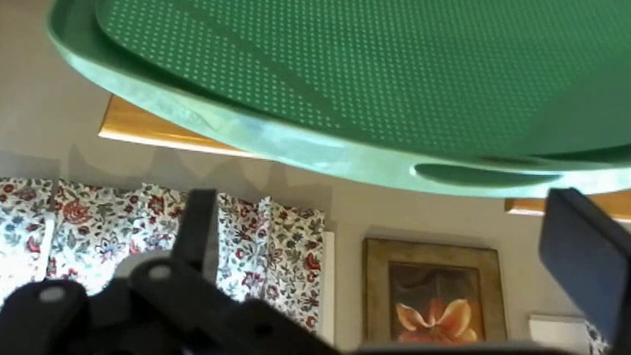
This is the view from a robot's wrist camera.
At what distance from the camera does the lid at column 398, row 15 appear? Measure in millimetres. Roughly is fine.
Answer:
245
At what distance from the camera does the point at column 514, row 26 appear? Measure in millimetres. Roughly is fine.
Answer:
256
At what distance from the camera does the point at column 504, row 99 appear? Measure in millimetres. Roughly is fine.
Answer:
228
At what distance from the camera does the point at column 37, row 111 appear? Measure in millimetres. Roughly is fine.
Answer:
1304
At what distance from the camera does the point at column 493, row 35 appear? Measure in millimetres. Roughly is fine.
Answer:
250
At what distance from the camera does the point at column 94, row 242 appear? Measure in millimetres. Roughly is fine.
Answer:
1211
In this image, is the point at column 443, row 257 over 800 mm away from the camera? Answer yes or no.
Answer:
Yes.
